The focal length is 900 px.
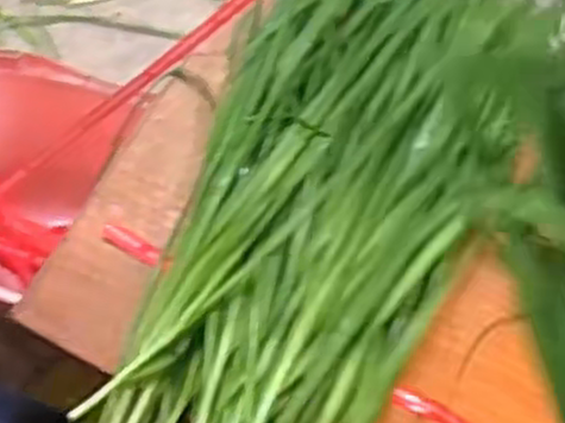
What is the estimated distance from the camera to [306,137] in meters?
0.60

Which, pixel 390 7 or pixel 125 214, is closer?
pixel 125 214

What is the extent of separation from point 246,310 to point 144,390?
7.6 cm

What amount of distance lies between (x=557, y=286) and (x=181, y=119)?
1.256 ft

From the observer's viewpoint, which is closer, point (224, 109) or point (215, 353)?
point (215, 353)

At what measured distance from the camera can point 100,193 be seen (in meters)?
0.60

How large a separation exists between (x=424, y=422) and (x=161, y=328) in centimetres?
16.7

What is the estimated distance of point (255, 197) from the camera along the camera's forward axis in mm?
581

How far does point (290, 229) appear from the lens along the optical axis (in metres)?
0.57

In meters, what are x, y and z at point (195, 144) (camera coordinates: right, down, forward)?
(-0.062, -0.048, 0.635)

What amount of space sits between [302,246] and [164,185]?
10.9cm

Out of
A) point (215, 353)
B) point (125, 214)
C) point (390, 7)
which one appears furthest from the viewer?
point (390, 7)

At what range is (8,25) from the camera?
3.359ft

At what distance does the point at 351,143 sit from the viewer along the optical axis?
0.61 meters

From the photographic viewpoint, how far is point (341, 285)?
56.2 cm

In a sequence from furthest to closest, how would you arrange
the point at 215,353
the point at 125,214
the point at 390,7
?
the point at 390,7 → the point at 125,214 → the point at 215,353

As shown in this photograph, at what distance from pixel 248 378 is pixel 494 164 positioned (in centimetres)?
22.2

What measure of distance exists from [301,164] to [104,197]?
0.14 metres

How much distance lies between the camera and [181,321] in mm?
545

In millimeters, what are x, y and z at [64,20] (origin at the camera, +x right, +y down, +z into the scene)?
(-259, -227, 1042)

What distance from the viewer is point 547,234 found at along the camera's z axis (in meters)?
0.30

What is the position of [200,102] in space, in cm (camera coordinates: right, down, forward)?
(-6.0, -7.9, 65.0)
